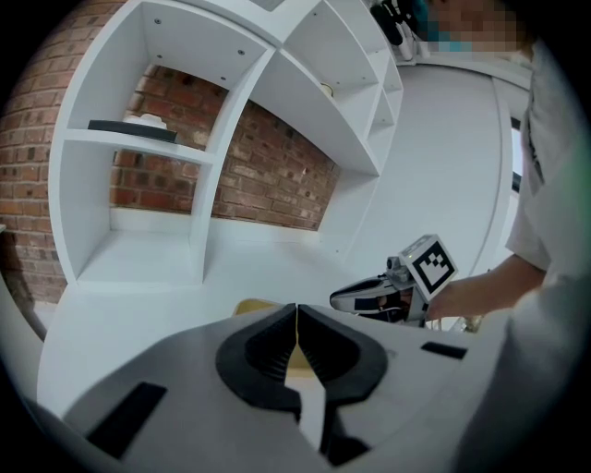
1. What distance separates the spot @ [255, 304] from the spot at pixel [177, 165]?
The distance separating the spot @ [255, 304] and the spot at pixel [177, 165] is roughly 49.9 cm.
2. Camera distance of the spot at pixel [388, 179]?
The spot at pixel [388, 179] is at a depth of 62.1 cm.
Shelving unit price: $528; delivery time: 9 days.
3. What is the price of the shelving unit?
$528
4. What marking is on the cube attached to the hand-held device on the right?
It has a black-and-white square marker made of blocky, pixel-like shapes.
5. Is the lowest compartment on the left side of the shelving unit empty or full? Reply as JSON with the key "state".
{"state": "empty"}
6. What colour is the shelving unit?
White
